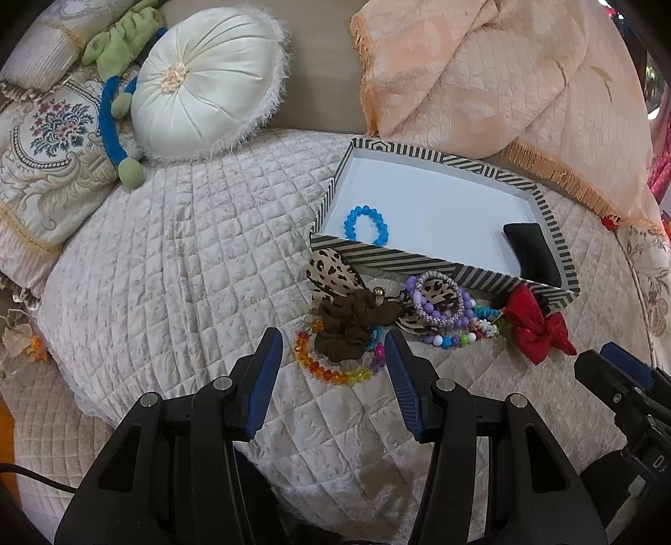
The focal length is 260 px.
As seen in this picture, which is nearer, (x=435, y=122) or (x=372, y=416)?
(x=372, y=416)

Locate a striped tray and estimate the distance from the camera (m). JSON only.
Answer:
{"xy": [420, 263], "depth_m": 0.237}

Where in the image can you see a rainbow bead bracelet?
[331, 372]

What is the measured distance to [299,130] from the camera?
517mm

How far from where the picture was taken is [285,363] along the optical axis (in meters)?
0.203

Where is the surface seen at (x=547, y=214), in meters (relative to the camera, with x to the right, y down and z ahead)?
(0.329, -0.092, 0.287)

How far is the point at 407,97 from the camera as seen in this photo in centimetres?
37.4

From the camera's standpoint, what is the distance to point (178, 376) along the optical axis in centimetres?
19.8

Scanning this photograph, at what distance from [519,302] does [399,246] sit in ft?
0.469

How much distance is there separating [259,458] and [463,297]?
0.232m

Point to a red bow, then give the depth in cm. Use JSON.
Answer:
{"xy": [537, 329], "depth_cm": 18.8}

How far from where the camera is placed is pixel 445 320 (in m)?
0.205

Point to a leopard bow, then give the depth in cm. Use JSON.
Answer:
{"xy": [331, 272], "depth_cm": 22.7}

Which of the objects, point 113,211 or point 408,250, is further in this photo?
point 113,211

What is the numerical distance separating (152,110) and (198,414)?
22.78 inches

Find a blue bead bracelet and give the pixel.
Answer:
(365, 224)

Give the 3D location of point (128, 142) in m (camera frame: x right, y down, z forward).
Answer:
(-0.478, -0.311, 0.405)

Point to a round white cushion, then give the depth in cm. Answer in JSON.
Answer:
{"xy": [205, 84], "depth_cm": 32.8}

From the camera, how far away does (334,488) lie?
0.488 ft

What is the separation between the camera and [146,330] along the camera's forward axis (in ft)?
0.726

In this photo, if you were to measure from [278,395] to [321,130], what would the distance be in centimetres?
53.7

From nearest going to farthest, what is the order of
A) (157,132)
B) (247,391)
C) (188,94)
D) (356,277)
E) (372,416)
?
(247,391), (372,416), (356,277), (188,94), (157,132)

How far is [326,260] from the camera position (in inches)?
9.10
